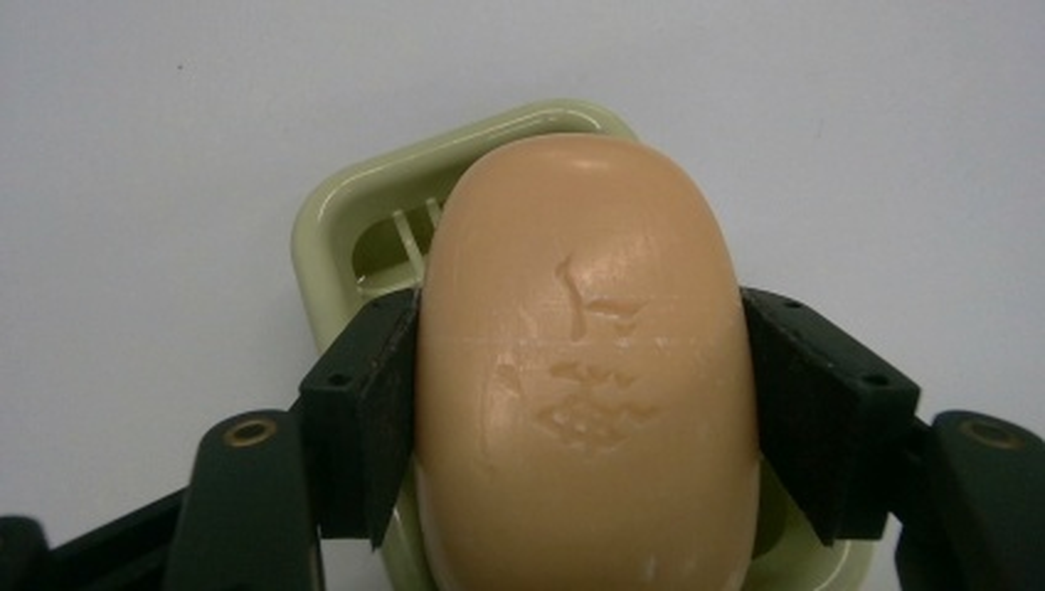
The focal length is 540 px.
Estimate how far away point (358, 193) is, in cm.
12.4
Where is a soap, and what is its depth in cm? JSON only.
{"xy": [585, 466], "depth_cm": 7.3}
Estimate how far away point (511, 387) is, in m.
0.076
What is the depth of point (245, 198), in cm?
15.8
